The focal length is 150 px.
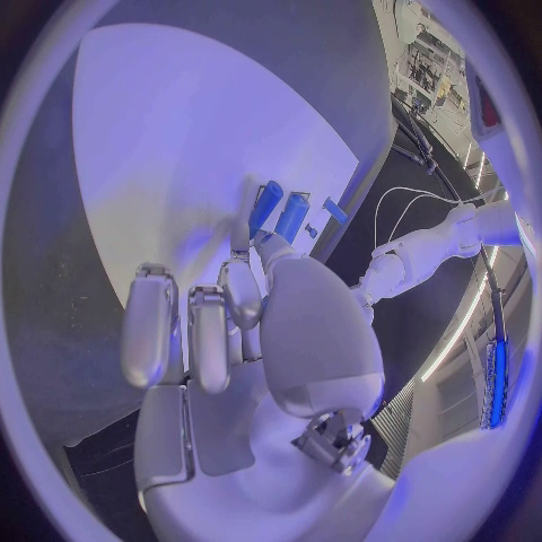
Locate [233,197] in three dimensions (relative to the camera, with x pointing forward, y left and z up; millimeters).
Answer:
(115, 26, 47)

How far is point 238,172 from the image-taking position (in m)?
0.104

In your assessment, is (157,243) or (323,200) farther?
(323,200)

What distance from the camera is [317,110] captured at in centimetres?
11.1

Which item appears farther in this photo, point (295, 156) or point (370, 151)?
point (370, 151)

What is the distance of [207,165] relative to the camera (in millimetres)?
84

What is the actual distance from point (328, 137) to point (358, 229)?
658mm

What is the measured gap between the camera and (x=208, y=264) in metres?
0.143

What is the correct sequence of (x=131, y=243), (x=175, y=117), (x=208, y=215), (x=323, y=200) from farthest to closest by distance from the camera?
(x=323, y=200) → (x=208, y=215) → (x=131, y=243) → (x=175, y=117)

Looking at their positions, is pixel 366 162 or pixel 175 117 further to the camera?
pixel 366 162

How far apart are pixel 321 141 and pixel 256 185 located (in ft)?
0.308

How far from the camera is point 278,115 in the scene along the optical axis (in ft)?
0.303

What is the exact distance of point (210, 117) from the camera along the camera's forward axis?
66 millimetres

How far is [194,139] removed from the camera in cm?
6.9

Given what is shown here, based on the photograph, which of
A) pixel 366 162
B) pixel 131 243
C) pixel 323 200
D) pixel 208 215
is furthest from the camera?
pixel 366 162

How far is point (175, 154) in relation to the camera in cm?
6.6

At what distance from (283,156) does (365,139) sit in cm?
24.4

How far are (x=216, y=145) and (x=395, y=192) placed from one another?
79.0 cm

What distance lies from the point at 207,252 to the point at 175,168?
70mm

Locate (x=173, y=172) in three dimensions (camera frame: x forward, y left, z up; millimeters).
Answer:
(71, 53, 45)

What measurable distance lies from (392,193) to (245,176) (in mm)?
756

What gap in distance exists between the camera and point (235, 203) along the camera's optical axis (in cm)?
12.1

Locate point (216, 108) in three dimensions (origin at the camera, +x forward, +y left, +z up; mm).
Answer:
(65, 28, 73)
